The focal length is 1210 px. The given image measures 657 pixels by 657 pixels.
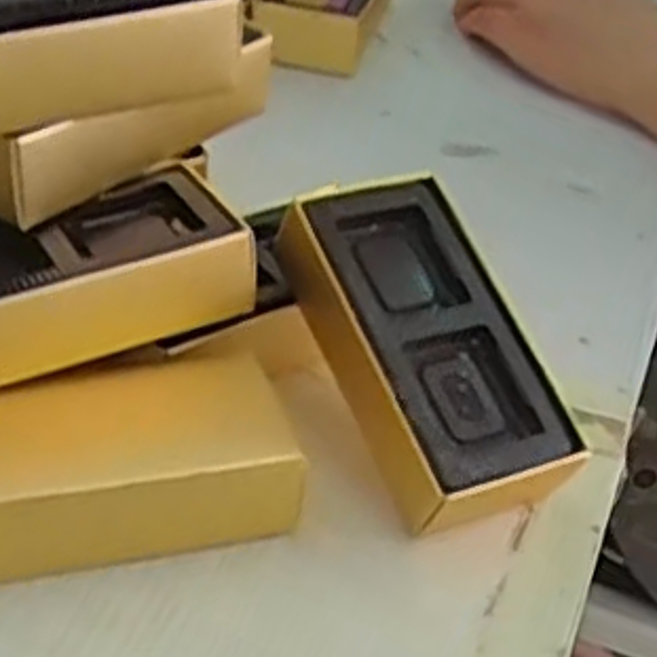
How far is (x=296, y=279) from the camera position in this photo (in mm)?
411

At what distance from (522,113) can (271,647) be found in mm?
374

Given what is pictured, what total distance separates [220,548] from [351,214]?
12.0 cm

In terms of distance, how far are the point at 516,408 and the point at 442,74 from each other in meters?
0.313

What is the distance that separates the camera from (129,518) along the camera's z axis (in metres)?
0.346

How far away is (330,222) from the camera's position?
0.401 meters

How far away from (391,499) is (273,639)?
0.217 feet

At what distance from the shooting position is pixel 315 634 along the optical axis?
339 millimetres

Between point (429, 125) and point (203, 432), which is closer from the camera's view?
point (203, 432)

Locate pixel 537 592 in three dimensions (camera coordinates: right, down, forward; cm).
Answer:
(6.4, 8.0, 36.6)

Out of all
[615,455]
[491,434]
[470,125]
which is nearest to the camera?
[491,434]

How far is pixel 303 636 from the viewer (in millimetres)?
338

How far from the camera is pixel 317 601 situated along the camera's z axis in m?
0.348

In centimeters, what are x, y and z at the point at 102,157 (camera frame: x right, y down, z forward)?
(-6.9, -5.2, 37.2)

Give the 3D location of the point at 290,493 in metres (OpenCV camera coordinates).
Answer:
(-0.011, 0.049, 0.360)

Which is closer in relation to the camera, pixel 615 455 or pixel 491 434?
pixel 491 434

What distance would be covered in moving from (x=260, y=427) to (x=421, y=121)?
0.285 meters

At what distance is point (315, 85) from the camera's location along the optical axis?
62.5 centimetres

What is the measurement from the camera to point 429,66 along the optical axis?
0.660 meters

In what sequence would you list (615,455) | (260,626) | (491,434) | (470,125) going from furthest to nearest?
(470,125) → (615,455) → (491,434) → (260,626)

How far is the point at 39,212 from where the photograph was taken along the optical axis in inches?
14.63

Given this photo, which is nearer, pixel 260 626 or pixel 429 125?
pixel 260 626

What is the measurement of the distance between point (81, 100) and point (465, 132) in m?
0.280
